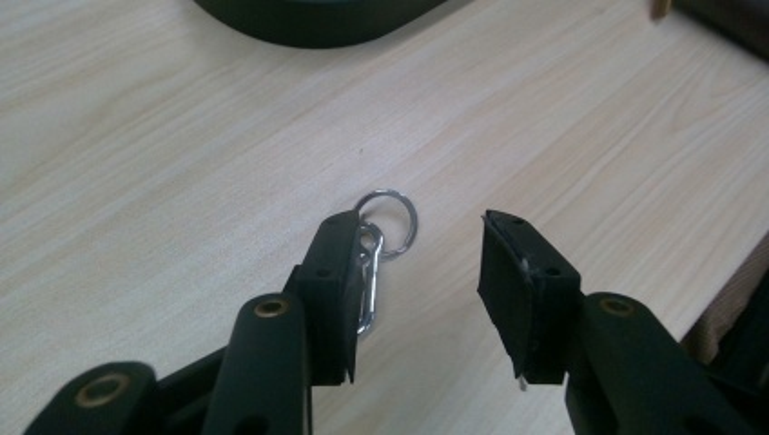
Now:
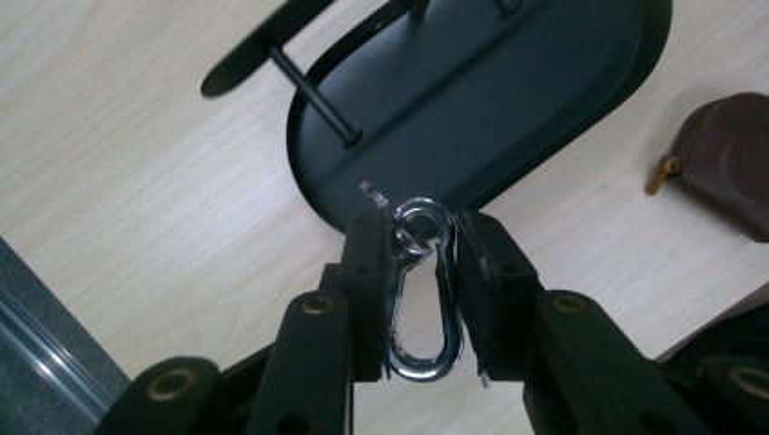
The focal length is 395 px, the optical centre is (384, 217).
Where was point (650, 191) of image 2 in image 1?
[657, 17]
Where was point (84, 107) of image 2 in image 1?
out of view
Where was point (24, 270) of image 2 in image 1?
out of view
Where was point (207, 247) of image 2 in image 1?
out of view
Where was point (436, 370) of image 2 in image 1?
moved
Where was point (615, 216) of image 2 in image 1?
[626, 44]
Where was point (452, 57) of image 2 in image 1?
out of view
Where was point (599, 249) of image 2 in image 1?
[618, 83]
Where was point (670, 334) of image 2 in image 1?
[757, 210]
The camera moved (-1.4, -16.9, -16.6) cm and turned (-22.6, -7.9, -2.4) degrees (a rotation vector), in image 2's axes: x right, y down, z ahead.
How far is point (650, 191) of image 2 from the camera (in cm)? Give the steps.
Same point in image 1: (657, 17)
Lens distortion: small
Without the rotation = (657, 17) rotated by (22.6, 7.9, 2.4) degrees = (905, -284)
Disparity in y = -284 − 191 = -475 px
Pixels from centre = -284 − 217 = -501 px
Depth = (focal length × move down − pixels from centre × move ahead) / disparity = (395 × (-16.9) − (-501) × (-16.6)) / (-475) = (-6675.5 − 8316.6) / (-475) = -14992.1 / (-475) = 31.6 cm
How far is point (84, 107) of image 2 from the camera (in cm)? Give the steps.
Same point in image 1: out of view, so can't triangulate
Depth ≈ 29.4 cm
